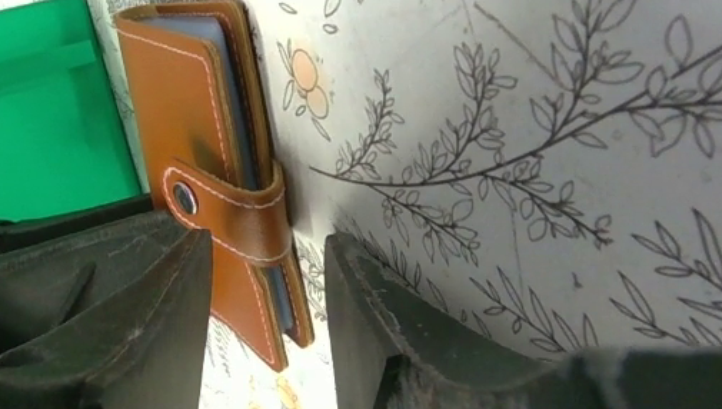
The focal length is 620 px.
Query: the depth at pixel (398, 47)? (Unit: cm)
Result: 11
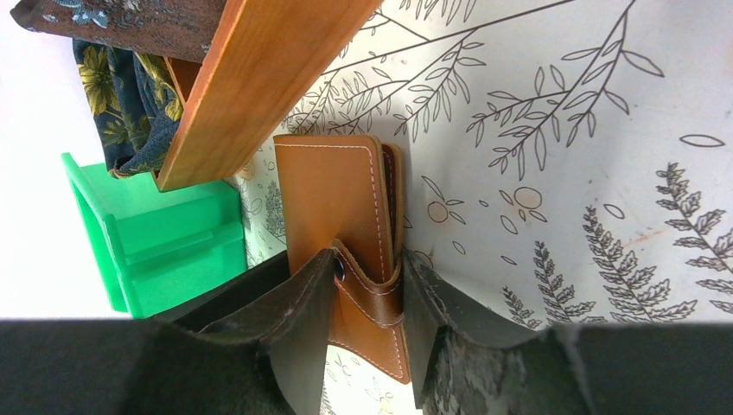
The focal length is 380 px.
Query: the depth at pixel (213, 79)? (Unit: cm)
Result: 12
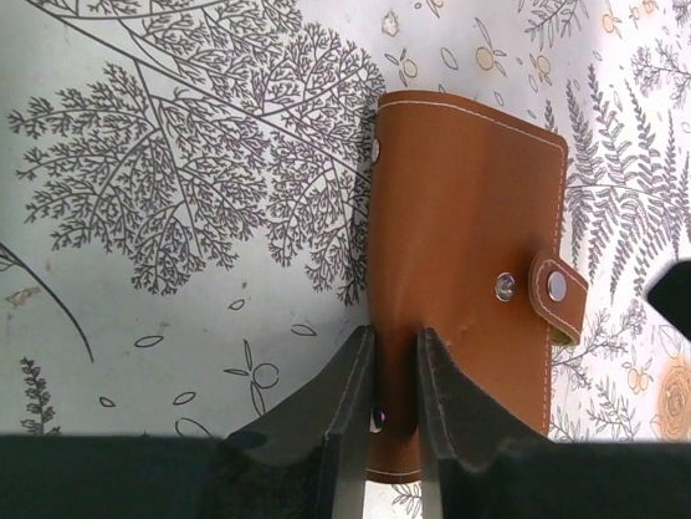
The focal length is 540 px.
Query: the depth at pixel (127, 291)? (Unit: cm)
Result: 12
